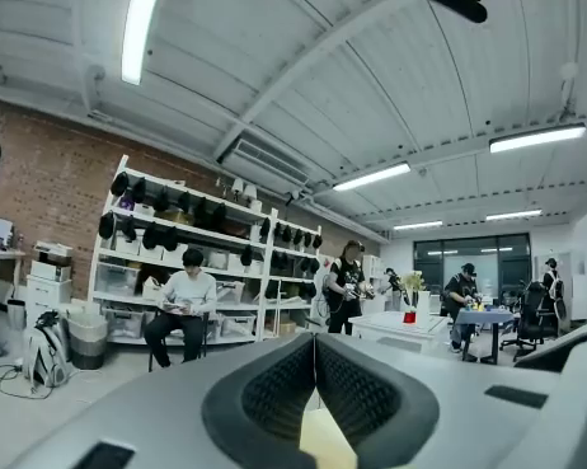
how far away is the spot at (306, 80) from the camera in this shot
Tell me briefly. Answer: The depth of the spot at (306, 80) is 165.0 cm.
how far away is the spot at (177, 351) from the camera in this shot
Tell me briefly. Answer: The depth of the spot at (177, 351) is 183.4 cm.
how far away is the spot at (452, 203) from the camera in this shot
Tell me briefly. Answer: The depth of the spot at (452, 203) is 330.5 cm.
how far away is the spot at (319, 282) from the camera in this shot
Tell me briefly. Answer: The depth of the spot at (319, 282) is 340.3 cm.
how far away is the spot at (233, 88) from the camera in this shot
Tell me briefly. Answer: The depth of the spot at (233, 88) is 181.9 cm.
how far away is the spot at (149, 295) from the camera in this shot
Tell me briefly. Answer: The depth of the spot at (149, 295) is 173.1 cm.
